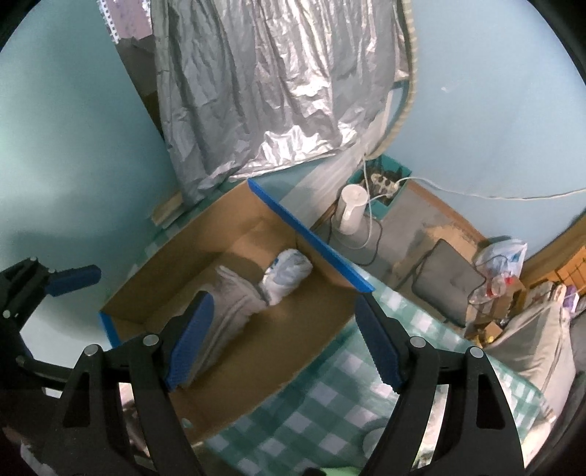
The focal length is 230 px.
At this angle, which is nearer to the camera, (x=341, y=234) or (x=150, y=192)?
(x=150, y=192)

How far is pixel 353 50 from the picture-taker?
1.289 feet

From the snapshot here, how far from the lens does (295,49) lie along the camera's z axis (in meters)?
0.298

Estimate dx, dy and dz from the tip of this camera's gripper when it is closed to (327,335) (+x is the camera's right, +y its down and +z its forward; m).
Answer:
(0.061, 0.103, 0.164)

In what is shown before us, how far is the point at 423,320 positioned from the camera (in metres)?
0.284

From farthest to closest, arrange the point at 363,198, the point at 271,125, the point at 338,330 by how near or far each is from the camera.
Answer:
the point at 363,198 > the point at 271,125 > the point at 338,330

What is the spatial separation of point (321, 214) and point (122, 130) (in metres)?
0.964

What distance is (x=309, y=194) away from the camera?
891 millimetres

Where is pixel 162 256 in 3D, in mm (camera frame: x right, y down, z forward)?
(-164, 27, 275)

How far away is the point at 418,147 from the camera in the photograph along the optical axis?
0.953 metres

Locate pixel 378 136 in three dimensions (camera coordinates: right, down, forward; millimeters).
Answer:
(500, -527, 1030)

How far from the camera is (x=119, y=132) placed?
242 mm

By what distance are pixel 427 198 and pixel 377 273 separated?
57.5 cm

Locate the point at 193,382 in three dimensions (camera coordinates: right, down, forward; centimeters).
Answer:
(-13.8, 22.4, 27.3)

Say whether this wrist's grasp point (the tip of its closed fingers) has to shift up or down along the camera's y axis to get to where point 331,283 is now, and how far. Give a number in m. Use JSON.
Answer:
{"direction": "down", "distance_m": 0.031}

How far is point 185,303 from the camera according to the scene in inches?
13.25

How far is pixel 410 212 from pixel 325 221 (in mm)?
502

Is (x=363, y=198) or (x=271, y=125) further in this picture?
(x=363, y=198)

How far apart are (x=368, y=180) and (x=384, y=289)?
37.49 inches

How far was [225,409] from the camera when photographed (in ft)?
0.826

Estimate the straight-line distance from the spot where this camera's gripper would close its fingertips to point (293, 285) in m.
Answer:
0.172

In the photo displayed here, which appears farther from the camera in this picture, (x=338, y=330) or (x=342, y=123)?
(x=342, y=123)

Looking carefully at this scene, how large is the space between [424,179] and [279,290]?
1.176 metres

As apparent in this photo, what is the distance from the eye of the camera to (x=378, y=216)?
1.104 meters

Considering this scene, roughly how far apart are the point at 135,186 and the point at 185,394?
35.1 cm

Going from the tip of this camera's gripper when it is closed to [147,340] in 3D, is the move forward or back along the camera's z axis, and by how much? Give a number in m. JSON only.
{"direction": "back", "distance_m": 0.060}

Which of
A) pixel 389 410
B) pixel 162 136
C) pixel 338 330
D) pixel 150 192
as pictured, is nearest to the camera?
pixel 338 330
